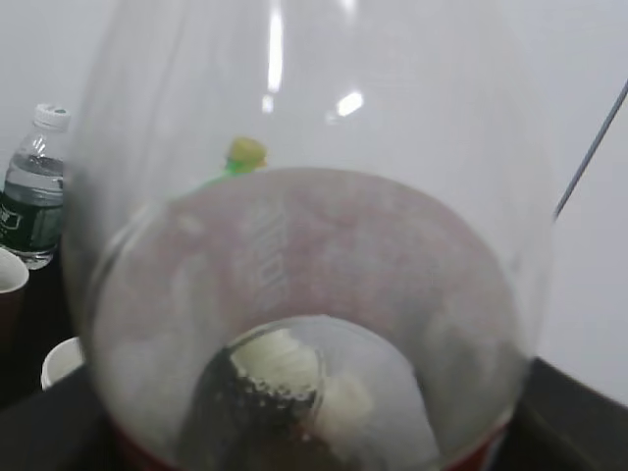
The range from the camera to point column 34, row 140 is 46.6 centimeters.
